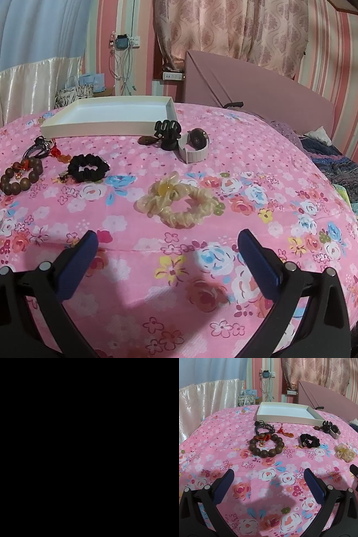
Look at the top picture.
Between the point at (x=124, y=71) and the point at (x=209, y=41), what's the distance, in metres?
0.696 m
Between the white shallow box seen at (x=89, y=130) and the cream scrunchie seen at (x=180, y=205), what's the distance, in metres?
0.265 m
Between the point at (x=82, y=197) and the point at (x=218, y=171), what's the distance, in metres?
0.203 m
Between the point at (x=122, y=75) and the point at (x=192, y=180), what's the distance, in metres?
1.224 m
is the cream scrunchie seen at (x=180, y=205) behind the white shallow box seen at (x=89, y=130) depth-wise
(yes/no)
no
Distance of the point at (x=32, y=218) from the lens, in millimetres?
146 mm
